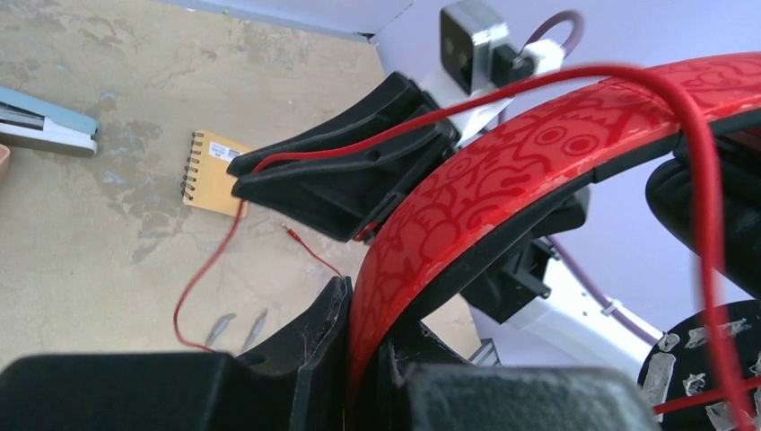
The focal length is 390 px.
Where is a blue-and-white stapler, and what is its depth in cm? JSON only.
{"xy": [40, 126], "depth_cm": 37.2}
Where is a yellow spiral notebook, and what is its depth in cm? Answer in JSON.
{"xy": [207, 181], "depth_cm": 49.2}
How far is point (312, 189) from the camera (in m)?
0.227
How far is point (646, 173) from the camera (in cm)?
60.5
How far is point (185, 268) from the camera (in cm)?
45.5
